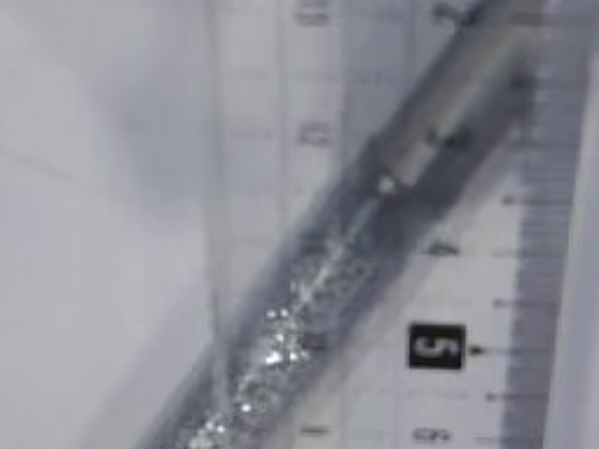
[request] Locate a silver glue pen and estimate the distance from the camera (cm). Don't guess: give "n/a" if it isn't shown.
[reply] (335, 263), 10.7 cm
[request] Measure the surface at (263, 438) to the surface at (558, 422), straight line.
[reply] around 6.2 cm
